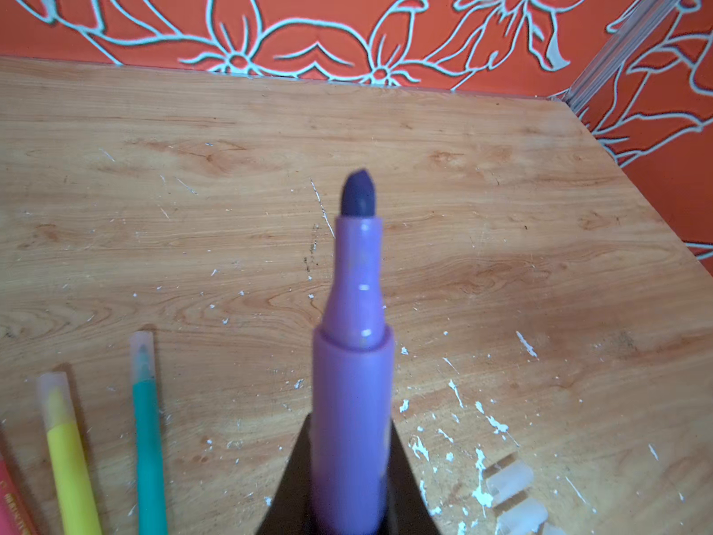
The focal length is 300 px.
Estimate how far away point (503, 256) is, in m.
0.372
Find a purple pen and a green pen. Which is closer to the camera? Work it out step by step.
Purple pen: pixel (365, 346), depth ≈ 5.0 cm
Green pen: pixel (145, 393), depth ≈ 21.5 cm
Comparison: 5.0 < 21.5
Answer: purple pen
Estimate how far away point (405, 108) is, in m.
0.484
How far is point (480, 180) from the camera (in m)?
0.435
